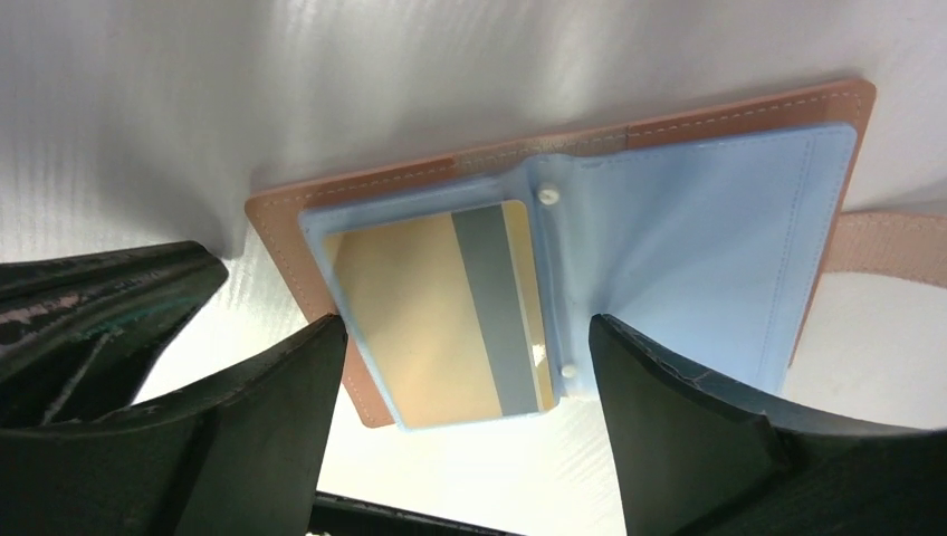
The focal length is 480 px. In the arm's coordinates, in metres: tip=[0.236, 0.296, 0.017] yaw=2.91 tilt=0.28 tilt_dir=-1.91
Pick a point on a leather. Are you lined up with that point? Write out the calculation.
Leather: pixel (837, 101)
Going straight down, the gripper lands at: (465, 323)
Offset right in the picture ≈ 0.091 m
Offset up in the picture ≈ 0.066 m
Picture right, in the arm's axes = (cos(yaw), sin(yaw)) = (cos(2.91), sin(2.91)) = (-0.973, 0.230)
Picture up, in the arm's axes = (-sin(yaw), cos(yaw)) = (-0.230, -0.973)
Move = offset right × picture right + offset up × picture up = 0.091 × (-0.973, 0.230) + 0.066 × (-0.230, -0.973) = (-0.104, -0.043) m
Goal = tip + move = (0.236, 0.296) + (-0.104, -0.043) = (0.132, 0.253) m
Length of the move = √((-0.104)² + (-0.043)²) = 0.113 m
Lined up (within 0.02 m)? 0.113 ≥ 0.02, so no
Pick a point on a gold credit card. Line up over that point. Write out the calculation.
Gold credit card: pixel (436, 273)
Going straight down, the gripper lands at: (465, 323)
Offset right in the picture ≈ -0.008 m
Offset up in the picture ≈ 0.022 m
Picture right, in the arm's axes = (cos(yaw), sin(yaw)) = (cos(2.91), sin(2.91)) = (-0.973, 0.230)
Picture up, in the arm's axes = (-sin(yaw), cos(yaw)) = (-0.230, -0.973)
Move = offset right × picture right + offset up × picture up = -0.008 × (-0.973, 0.230) + 0.022 × (-0.230, -0.973) = (0.003, -0.023) m
Goal = tip + move = (0.236, 0.296) + (0.003, -0.023) = (0.239, 0.273) m
Length of the move = √(0.003² + (-0.023)²) = 0.023 m
Lined up to begin with (within 0.02 m)? 0.023 ≥ 0.02, so no
